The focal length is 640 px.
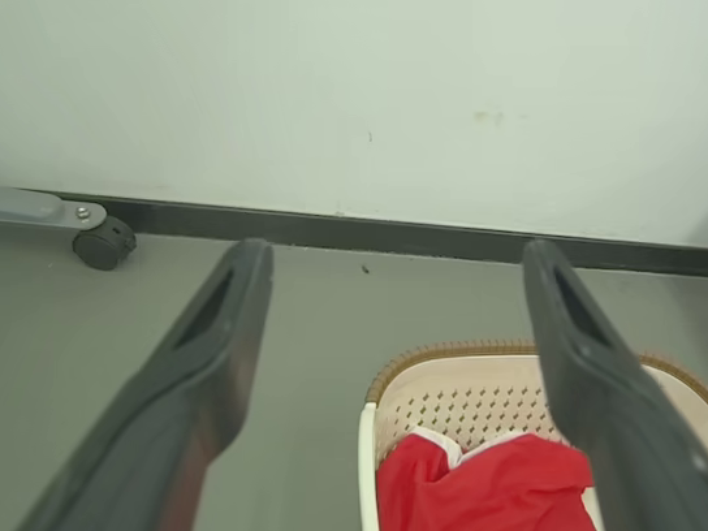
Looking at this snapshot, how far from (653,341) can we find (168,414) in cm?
75.7

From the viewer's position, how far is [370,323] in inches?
28.17

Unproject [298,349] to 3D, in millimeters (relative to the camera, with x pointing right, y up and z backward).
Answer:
(-58, -89, -679)

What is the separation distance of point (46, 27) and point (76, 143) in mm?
132

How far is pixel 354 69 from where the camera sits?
0.649 m

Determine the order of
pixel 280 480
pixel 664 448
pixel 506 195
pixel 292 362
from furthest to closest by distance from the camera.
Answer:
pixel 506 195 > pixel 292 362 > pixel 280 480 > pixel 664 448

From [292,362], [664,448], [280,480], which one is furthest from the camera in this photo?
[292,362]

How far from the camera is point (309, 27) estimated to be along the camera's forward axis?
0.622m

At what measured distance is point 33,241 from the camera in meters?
0.760

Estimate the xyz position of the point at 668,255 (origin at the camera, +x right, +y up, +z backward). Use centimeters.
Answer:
(41.4, 1.3, -80.1)

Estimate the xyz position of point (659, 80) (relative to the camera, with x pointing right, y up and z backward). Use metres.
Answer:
(0.328, 0.199, -0.645)

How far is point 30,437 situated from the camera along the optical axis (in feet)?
1.899

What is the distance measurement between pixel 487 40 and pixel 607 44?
0.125 m

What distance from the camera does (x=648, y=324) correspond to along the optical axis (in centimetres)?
75.0

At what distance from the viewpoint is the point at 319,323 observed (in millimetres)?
709

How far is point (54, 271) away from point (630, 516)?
752 mm

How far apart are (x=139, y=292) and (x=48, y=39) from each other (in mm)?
279

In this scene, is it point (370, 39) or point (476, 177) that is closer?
point (370, 39)

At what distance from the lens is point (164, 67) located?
2.139 feet

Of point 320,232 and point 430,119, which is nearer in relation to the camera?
point 430,119

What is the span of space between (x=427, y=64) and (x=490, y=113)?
0.092m

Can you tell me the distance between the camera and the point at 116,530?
0.066 m
